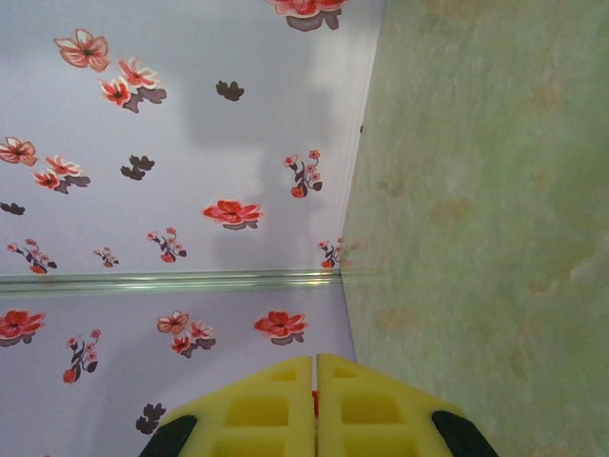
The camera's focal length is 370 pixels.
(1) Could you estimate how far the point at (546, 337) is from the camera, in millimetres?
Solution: 214 mm
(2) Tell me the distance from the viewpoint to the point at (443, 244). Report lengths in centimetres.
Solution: 34.1 cm
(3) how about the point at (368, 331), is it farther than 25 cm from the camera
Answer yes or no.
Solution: Yes
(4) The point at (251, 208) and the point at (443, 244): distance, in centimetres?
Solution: 48.2 cm
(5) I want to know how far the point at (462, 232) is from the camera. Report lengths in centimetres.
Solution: 30.8 cm
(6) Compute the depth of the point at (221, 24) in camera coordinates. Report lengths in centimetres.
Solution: 50.2 cm
